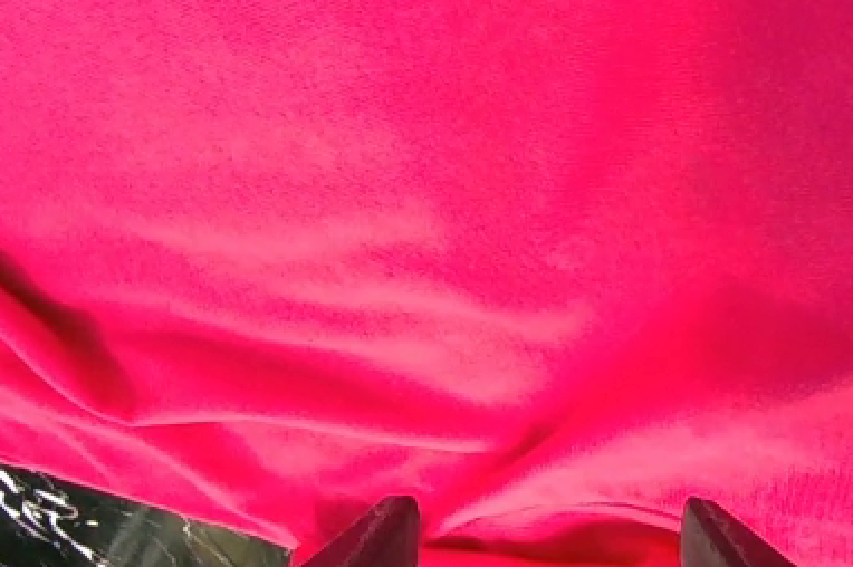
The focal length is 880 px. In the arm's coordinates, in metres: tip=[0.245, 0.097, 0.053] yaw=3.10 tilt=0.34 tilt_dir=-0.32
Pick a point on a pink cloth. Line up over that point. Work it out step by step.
Pink cloth: pixel (550, 197)
Spot straight below the gripper: (613, 359)
Error right in the image ≈ -0.014 m
Error up in the image ≈ 0.033 m
Image right, in the arm's axes = (cos(yaw), sin(yaw)) = (cos(3.10), sin(3.10)) = (-0.999, 0.042)
Image up, in the arm's axes = (-sin(yaw), cos(yaw)) = (-0.042, -0.999)
Move = error right * image right + error up * image up = -0.014 * (-0.999, 0.042) + 0.033 * (-0.042, -0.999) = (0.013, -0.034) m
New position = tip + move = (0.245, 0.097) + (0.013, -0.034) = (0.258, 0.063) m
Distance to move = sqrt(0.013^2 + (-0.034)^2) = 0.036 m
Lined up already (within 0.02 m)? 0.036 >= 0.02, so no
